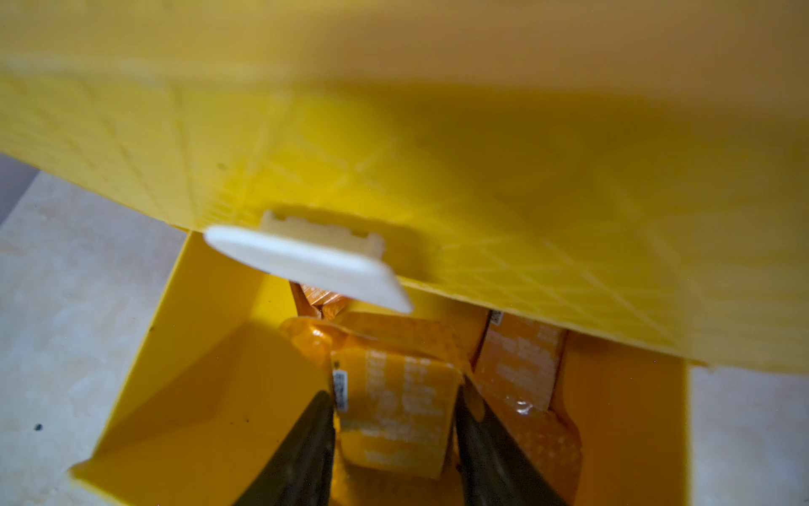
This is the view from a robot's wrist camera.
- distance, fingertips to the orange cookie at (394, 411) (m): 0.020
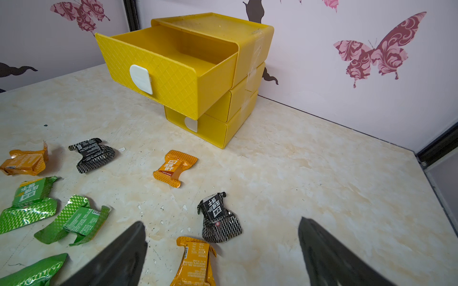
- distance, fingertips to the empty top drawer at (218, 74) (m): 0.186
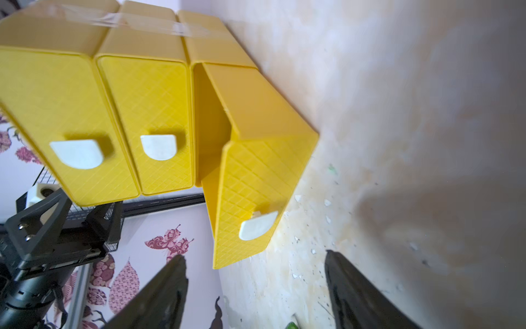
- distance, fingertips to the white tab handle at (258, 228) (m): 0.080
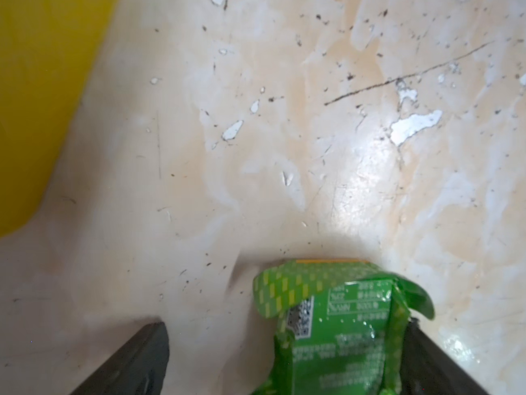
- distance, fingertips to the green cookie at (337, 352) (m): 0.021
